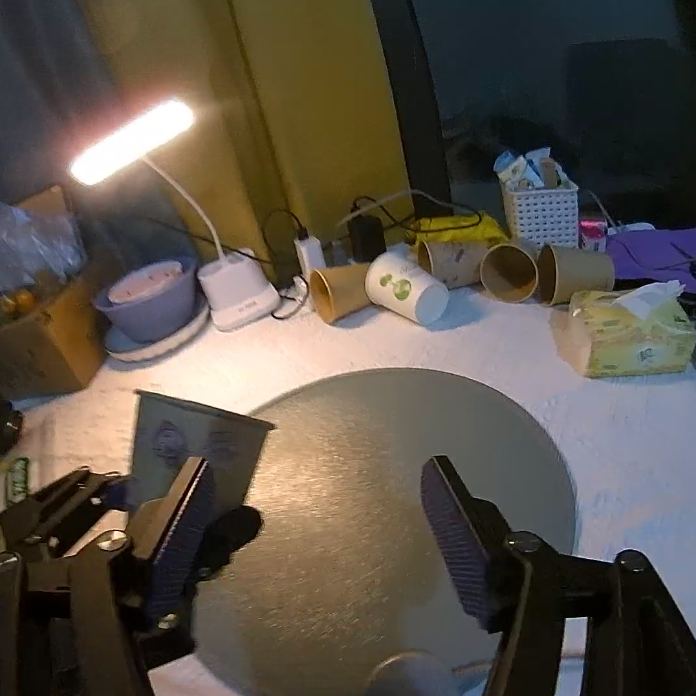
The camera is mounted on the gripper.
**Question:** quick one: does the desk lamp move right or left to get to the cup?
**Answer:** Right

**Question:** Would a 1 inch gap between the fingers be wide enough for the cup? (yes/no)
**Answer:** No

